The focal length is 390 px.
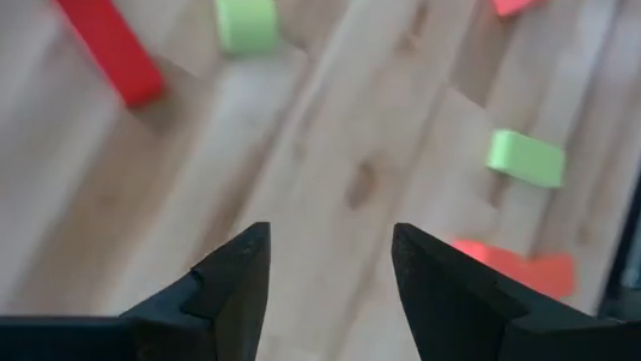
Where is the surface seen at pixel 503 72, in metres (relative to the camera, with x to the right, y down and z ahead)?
(0.142, -0.084, 0.306)

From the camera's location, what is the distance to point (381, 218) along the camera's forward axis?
0.864 ft

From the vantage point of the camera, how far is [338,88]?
252mm

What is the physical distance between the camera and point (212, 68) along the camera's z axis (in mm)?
221

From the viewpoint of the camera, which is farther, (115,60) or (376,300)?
(376,300)

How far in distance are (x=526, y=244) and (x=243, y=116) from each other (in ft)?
0.79

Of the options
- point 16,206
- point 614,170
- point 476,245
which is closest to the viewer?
point 16,206

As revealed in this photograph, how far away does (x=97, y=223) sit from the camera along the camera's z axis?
197 mm

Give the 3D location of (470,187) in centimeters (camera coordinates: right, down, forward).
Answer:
(11.0, 0.5, 29.2)

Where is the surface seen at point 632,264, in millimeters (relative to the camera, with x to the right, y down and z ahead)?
(279, 75, 360)

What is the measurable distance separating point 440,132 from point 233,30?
0.16 meters

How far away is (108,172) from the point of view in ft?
0.65

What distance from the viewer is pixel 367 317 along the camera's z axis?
258 millimetres

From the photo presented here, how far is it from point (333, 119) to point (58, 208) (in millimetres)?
163

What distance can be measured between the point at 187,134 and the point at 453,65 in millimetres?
196

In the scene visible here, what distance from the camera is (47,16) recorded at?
189 millimetres

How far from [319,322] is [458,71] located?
203mm

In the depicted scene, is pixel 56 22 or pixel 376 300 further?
pixel 376 300

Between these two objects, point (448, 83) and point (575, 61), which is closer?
point (448, 83)

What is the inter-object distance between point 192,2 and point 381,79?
5.06 inches

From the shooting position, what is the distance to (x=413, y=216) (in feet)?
0.90

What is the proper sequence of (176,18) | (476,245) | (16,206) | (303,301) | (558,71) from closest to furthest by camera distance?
(16,206), (176,18), (303,301), (476,245), (558,71)

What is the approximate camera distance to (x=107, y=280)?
0.20 m
